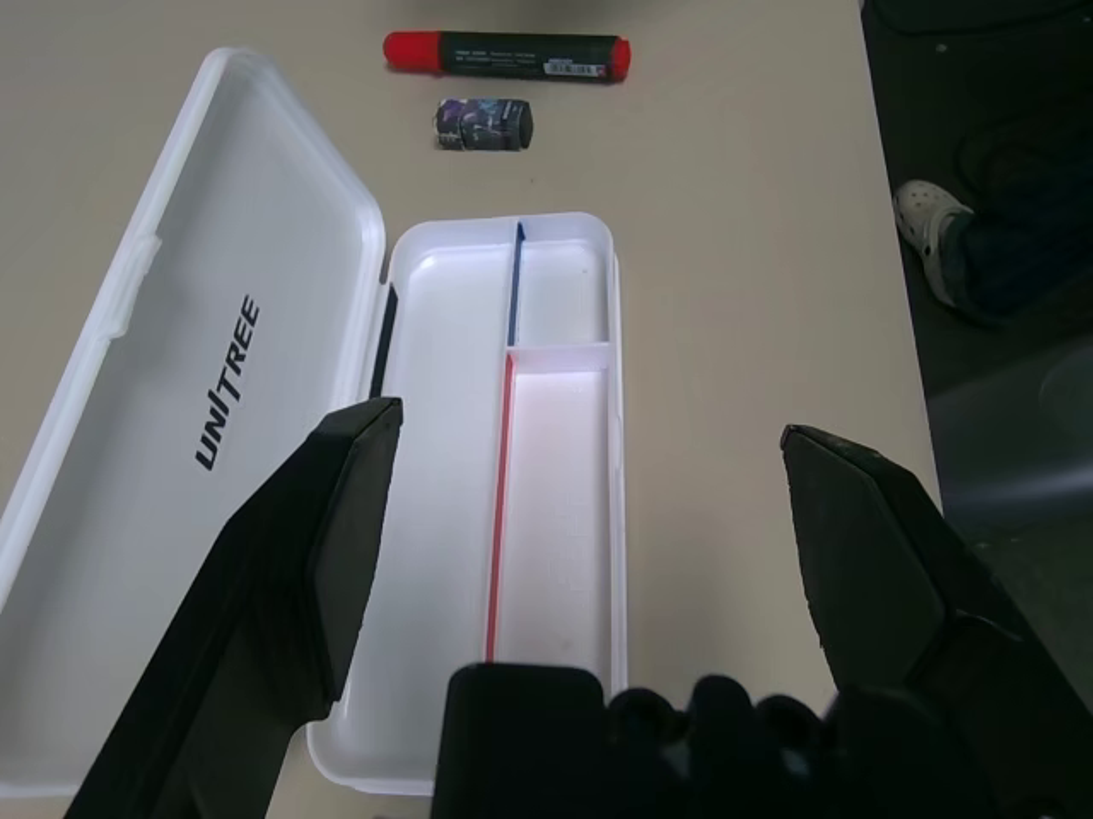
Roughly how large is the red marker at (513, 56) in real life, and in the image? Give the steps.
Physical span ≈ 12.1 cm
Endpoints: (384, 52), (628, 60)
Apparent span = √((628 − 384)² + (60 − 52)²) = 244 px
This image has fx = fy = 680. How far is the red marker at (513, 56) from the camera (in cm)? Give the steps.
Depth = focal length × physical span ÷ apparent span = 680 × 12.1 ÷ 244 = 33.7 cm
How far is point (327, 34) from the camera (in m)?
0.367
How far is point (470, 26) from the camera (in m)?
0.352
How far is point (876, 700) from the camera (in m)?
0.062
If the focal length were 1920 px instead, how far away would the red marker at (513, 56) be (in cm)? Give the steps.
Depth = focal length × physical span ÷ apparent span = 1920 × 12.1 ÷ 244 = 95.2 cm
